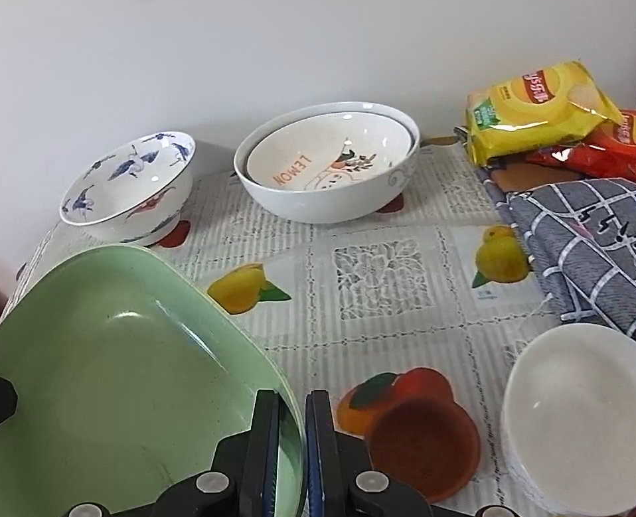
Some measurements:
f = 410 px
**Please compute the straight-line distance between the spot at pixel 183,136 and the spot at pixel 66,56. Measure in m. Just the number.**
0.21

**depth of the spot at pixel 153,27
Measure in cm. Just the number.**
42

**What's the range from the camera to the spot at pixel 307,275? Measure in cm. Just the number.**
37

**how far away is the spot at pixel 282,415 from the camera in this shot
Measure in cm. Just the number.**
11

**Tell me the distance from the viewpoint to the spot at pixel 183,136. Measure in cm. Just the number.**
47

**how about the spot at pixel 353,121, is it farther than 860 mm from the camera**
No.

